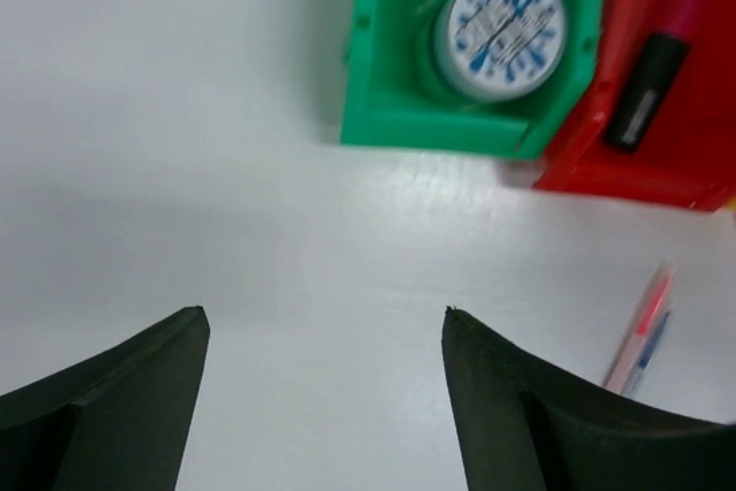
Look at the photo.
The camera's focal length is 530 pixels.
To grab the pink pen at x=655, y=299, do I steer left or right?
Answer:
right
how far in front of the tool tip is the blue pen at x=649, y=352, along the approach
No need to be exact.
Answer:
about 10 centimetres
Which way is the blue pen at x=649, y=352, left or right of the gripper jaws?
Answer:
right
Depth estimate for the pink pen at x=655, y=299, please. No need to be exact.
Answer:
about 37 centimetres
